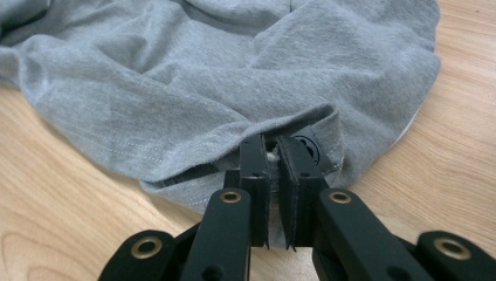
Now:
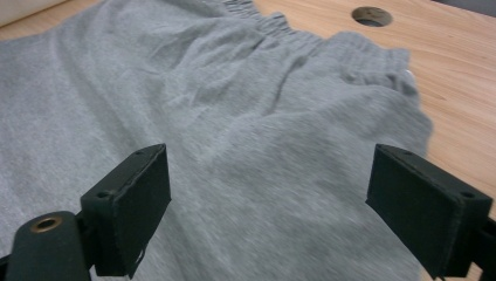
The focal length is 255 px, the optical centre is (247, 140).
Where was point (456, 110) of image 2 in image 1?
[453, 68]
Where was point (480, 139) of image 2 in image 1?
[481, 98]
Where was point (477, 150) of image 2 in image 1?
[480, 110]
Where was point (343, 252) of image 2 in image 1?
hidden
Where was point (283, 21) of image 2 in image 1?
out of view
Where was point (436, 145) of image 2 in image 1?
[435, 108]
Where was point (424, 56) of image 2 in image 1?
hidden
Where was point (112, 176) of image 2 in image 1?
on the gripper
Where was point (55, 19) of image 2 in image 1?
out of view
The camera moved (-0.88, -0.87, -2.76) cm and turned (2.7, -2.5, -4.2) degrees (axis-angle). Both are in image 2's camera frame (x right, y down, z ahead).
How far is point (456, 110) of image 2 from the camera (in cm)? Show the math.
Match in image 1: (453, 68)
Lens distortion: small
Without the rotation = (453, 68) rotated by (-2.7, 2.5, 4.2) degrees = (474, 94)
Parallax in x = 474 - 456 = 18 px
Pixels from centre = 474 - 247 = 227 px
Depth = (focal length * move right - pixels from centre * move ahead) / parallax = (255 * (-0.88) - 227 * (-2.76)) / 18 = (-224.4 - (-626.52)) / 18 = 402.12 / 18 = 22.3 cm
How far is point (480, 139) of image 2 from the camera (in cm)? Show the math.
Match in image 1: (481, 98)
Lens distortion: small
Without the rotation = (481, 98) rotated by (-2.7, 2.5, 4.2) degrees = (503, 127)
Parallax in x = 503 - 480 = 23 px
Pixels from centre = 503 - 247 = 256 px
Depth = (focal length * move right - pixels from centre * move ahead) / parallax = (255 * (-0.88) - 256 * (-2.76)) / 23 = (-224.4 - (-706.56)) / 23 = 482.16 / 23 = 21.0 cm
